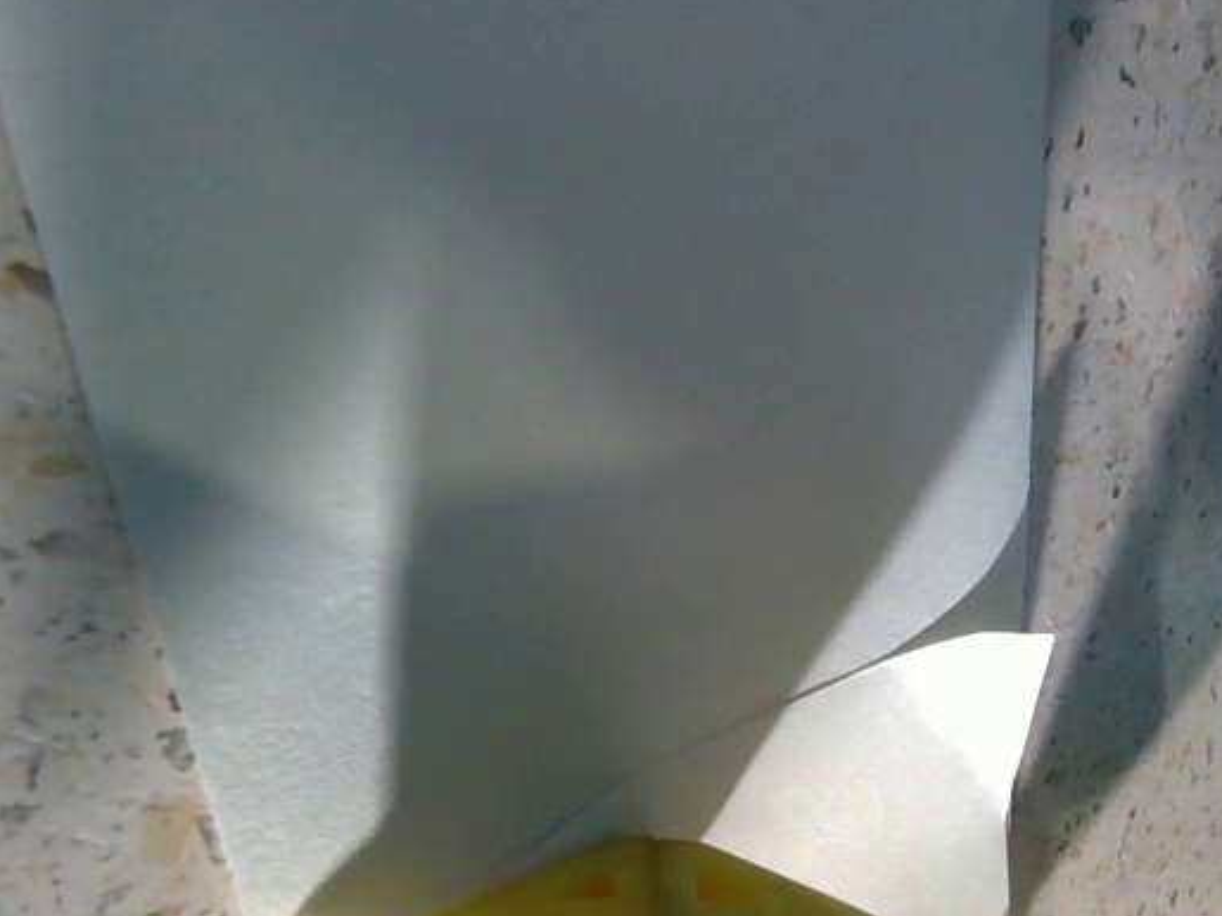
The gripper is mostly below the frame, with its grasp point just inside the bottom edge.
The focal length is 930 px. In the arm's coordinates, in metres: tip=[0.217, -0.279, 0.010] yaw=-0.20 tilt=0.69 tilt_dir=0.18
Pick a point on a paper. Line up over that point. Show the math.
Paper: pixel (554, 347)
Going straight down, the gripper lands at: (641, 884)
Error right in the image ~ -0.010 m
Error up in the image ~ 0.054 m
Image right, in the arm's axes = (cos(yaw), sin(yaw)) = (cos(-0.20), sin(-0.20)) = (0.980, -0.199)
Image up, in the arm's axes = (-sin(yaw), cos(yaw)) = (0.199, 0.980)
Move = error right * image right + error up * image up = -0.010 * (0.980, -0.199) + 0.054 * (0.199, 0.980) = (0.001, 0.055) m
Goal = tip + move = (0.217, -0.279) + (0.001, 0.055) = (0.218, -0.224) m
Length of the move = sqrt(0.001**2 + 0.055**2) = 0.055 m
Lined up before moving (within 0.02 m)? 0.055 >= 0.02, so no
